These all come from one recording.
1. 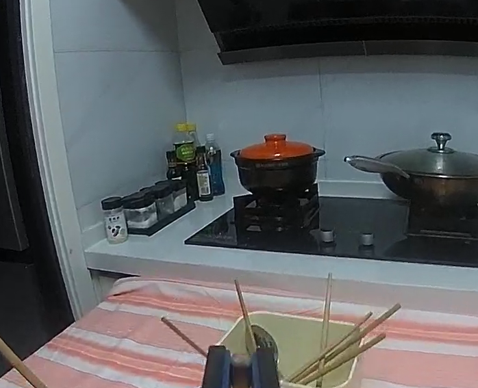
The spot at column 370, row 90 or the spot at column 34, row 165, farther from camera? spot at column 370, row 90
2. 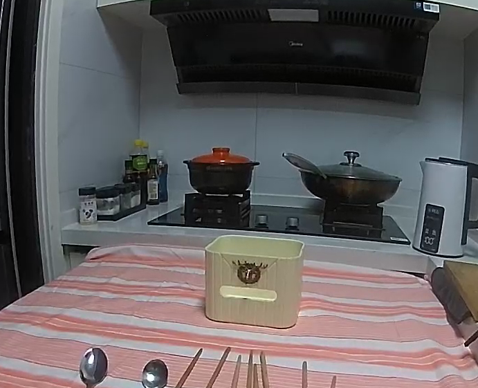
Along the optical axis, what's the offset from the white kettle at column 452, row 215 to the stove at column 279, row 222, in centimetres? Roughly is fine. 32
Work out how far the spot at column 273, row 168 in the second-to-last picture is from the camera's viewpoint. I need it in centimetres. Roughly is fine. 102
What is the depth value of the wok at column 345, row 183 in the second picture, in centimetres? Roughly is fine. 119
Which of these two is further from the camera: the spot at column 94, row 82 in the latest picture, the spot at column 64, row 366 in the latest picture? spot at column 94, row 82 in the latest picture
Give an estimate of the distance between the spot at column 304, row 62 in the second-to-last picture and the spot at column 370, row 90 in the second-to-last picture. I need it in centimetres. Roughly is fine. 22
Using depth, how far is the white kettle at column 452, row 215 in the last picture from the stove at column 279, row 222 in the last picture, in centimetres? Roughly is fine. 52
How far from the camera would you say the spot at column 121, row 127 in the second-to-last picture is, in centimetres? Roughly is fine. 115
